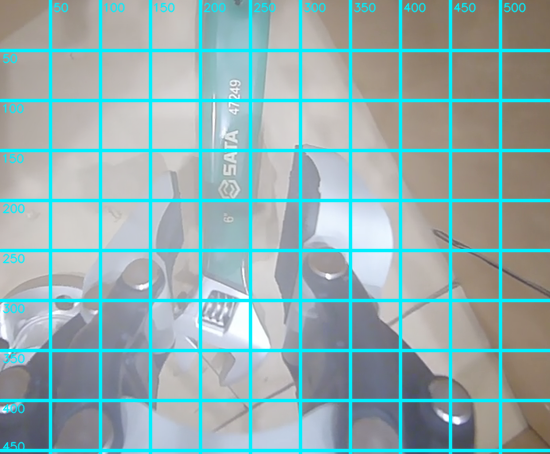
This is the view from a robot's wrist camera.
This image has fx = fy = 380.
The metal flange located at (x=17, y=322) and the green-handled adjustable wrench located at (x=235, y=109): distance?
116 millimeters
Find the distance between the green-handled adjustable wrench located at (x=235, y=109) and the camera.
123 millimeters
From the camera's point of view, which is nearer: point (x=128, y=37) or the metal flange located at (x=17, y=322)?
point (x=128, y=37)
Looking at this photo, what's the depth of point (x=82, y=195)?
131 millimeters
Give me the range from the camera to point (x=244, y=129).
126 millimeters
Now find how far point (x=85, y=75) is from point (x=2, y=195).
52 millimeters
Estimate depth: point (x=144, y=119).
127 millimeters
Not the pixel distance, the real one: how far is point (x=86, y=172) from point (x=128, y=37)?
49 millimeters
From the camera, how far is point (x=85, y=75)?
118 millimeters
